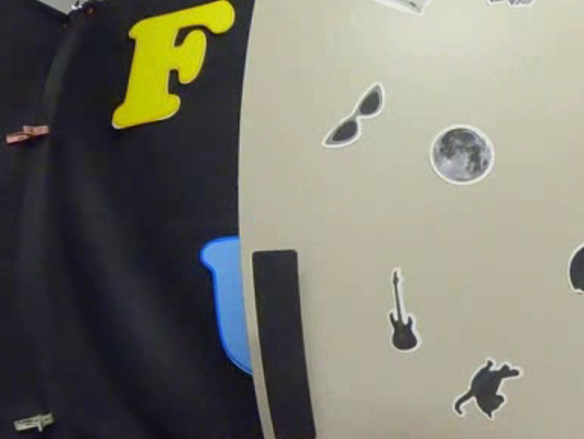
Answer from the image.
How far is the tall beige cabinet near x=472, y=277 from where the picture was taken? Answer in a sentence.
In camera coordinates, the tall beige cabinet near x=472, y=277 has a depth of 267 millimeters.
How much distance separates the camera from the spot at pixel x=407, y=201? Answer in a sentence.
The spot at pixel x=407, y=201 appears at a camera distance of 281 millimeters.
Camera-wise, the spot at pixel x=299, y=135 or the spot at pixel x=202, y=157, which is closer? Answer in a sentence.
When the spot at pixel x=299, y=135 and the spot at pixel x=202, y=157 are compared by distance to the camera, the closer is the spot at pixel x=299, y=135.
